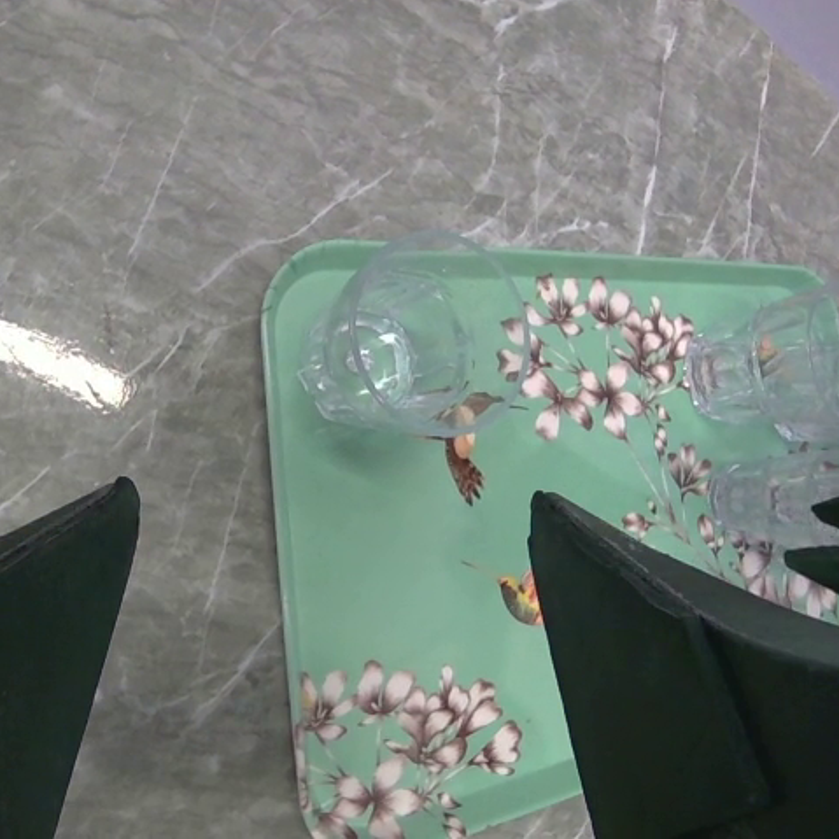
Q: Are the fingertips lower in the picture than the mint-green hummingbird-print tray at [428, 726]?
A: no
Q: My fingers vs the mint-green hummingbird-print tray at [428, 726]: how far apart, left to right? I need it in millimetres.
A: right 42 mm
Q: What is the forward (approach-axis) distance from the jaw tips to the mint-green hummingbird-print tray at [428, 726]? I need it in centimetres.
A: 2.5 cm
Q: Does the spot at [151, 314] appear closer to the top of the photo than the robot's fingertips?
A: yes
